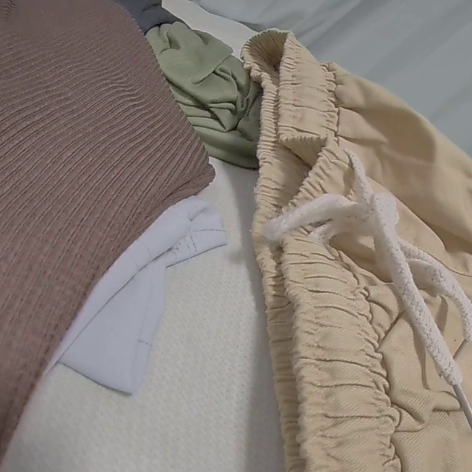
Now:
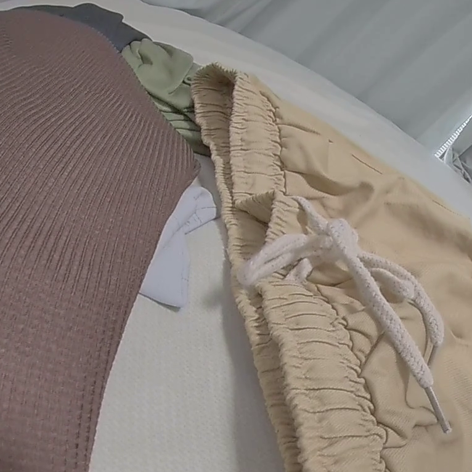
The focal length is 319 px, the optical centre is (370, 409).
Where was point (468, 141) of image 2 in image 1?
out of view
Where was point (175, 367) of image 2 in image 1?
out of view
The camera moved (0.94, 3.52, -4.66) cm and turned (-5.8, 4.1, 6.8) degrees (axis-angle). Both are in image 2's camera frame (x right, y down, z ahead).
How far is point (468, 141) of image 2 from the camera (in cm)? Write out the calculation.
In image 1: out of view, so can't triangulate
Estimated depth ~ 105.2 cm
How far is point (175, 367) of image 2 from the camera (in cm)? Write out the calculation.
In image 1: out of view, so can't triangulate
Estimated depth ~ 9.5 cm
